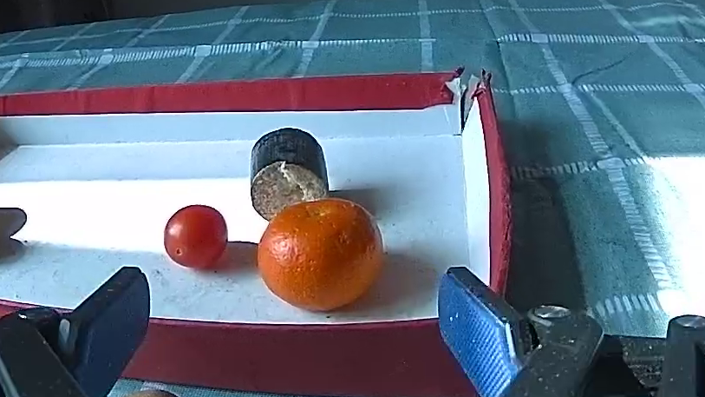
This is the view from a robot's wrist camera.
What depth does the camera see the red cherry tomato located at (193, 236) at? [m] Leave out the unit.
0.255
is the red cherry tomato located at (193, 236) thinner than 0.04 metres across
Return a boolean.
True
